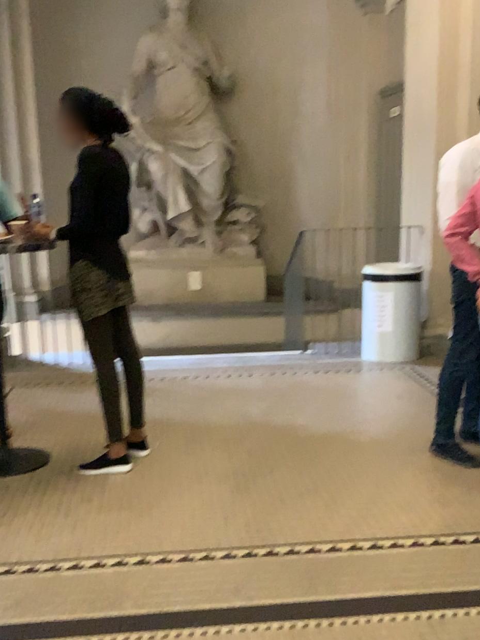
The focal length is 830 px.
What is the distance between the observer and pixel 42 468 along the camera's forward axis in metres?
4.09

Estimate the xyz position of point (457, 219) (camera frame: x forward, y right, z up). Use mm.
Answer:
(3453, 906, 415)

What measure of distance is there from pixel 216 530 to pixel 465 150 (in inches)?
79.5

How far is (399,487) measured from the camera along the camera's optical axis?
3.72 meters

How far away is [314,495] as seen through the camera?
3.65 meters

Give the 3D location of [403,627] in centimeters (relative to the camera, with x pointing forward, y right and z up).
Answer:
(254, 51, -96)

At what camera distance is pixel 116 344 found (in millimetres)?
3938

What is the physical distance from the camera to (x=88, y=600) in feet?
8.99

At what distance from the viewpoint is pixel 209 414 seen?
4.95m

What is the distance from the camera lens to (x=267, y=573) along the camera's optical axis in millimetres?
2913

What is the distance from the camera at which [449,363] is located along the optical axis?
3748 millimetres

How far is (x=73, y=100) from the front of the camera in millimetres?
3775

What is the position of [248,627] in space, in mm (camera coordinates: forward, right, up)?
(2562, 25, -970)
